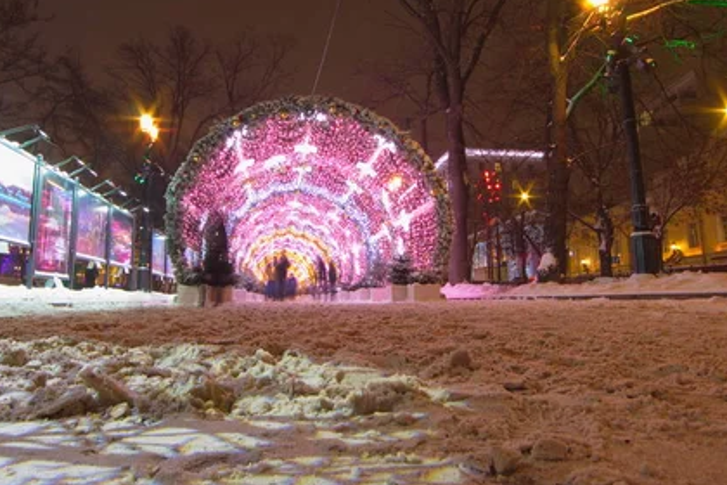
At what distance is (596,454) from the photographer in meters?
2.14

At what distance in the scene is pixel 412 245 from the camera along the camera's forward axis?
13662 millimetres

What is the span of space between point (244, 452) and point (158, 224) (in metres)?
29.4

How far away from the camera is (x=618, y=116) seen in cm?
2547

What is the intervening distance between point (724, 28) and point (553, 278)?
733cm

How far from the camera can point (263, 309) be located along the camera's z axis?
9738mm

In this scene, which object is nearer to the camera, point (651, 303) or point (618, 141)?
point (651, 303)

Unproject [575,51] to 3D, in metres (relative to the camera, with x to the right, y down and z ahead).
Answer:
(5.89, -5.35, 15.22)

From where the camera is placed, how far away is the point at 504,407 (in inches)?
108

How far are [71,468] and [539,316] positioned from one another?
546 cm

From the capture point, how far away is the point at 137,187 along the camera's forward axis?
28478mm

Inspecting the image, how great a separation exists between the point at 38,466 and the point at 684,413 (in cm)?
280

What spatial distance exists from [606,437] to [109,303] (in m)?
12.3

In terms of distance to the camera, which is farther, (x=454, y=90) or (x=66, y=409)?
(x=454, y=90)

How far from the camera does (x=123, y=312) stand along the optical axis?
324 inches

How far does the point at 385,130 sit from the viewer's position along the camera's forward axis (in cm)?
1223

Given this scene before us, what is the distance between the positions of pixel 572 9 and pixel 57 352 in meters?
16.2

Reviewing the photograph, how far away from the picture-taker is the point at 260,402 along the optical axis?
9.49ft

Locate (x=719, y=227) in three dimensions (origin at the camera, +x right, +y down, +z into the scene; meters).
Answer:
(27.44, -1.19, 43.10)

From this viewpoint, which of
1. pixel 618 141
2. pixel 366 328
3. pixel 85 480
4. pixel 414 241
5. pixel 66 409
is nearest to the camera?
pixel 85 480

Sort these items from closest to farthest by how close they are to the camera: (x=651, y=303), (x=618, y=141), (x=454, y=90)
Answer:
(x=651, y=303) → (x=454, y=90) → (x=618, y=141)

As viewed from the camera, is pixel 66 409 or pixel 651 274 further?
pixel 651 274

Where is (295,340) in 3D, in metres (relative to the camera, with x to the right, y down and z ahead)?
(-0.60, 0.85, 4.74)
